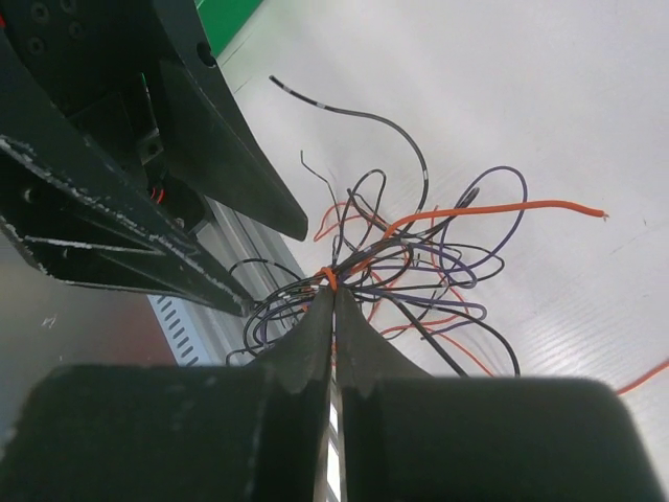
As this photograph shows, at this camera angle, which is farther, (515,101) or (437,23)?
(437,23)

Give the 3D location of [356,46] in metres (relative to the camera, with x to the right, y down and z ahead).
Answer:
(0.020, -0.197, 0.381)

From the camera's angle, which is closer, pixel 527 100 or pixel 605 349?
pixel 605 349

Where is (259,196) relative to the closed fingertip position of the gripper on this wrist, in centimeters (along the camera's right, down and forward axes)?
(-3.2, -4.4, 2.9)

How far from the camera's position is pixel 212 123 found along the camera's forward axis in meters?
0.160

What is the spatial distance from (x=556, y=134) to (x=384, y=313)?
19.0 centimetres

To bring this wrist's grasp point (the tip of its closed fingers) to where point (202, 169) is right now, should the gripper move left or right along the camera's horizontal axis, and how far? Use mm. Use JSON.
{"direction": "left", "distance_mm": 59}

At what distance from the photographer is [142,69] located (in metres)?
0.154

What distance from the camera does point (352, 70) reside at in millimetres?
379

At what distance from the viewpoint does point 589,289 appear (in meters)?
0.281

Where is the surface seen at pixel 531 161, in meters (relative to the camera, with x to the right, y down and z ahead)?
(0.148, -0.072, 0.307)

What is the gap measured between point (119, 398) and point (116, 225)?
0.389ft

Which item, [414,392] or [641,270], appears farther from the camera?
[641,270]

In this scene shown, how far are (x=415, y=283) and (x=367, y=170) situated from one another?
108mm

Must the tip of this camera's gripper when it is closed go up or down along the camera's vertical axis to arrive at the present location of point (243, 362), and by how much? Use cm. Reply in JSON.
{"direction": "down", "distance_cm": 8.1}

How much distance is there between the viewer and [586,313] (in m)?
0.280

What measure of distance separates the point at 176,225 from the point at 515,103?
0.288 meters

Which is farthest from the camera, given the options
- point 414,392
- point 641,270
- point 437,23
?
point 437,23

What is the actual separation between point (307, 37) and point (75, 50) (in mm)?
319

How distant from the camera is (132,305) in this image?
0.449 metres

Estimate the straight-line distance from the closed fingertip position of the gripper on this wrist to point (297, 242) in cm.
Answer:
23.4

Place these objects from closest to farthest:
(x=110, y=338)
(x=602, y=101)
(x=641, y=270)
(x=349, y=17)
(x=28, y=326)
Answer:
(x=641, y=270) → (x=602, y=101) → (x=349, y=17) → (x=110, y=338) → (x=28, y=326)

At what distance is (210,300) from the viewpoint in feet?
0.498

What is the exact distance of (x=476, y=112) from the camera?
1.076 feet

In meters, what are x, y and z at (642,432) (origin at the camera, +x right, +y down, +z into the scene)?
(0.197, 0.113, 0.260)

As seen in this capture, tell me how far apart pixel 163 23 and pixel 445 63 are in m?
0.269

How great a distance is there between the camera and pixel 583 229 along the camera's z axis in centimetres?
28.8
